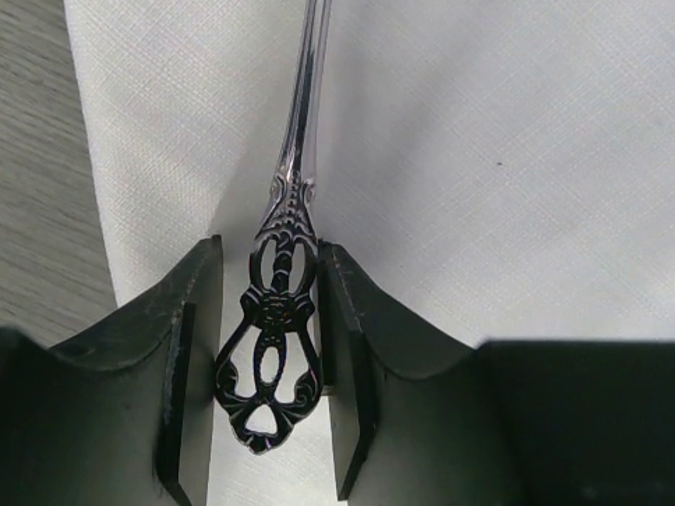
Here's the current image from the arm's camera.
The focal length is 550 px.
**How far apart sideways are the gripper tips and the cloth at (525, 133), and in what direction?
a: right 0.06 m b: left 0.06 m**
a

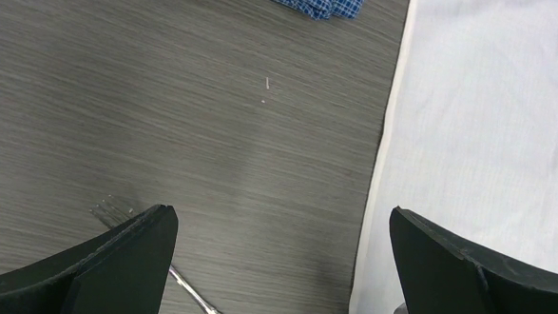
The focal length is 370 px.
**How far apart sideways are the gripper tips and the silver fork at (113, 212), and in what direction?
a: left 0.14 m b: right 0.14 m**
a

